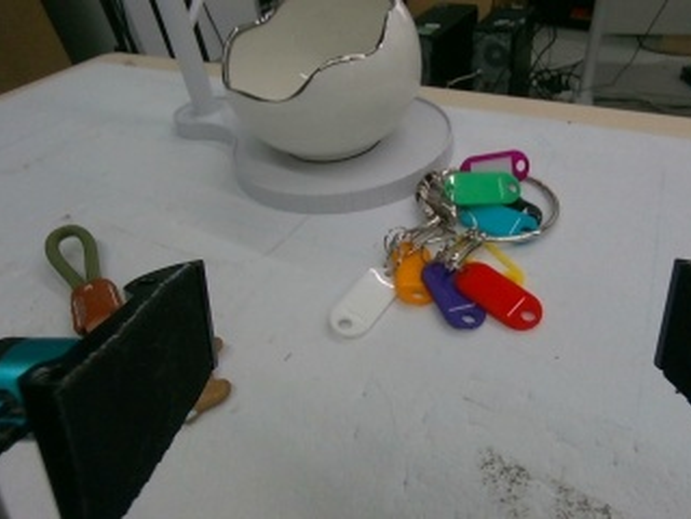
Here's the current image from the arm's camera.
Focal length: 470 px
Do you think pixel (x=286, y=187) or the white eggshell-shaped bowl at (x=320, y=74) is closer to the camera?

It looks like the white eggshell-shaped bowl at (x=320, y=74) is nearer.

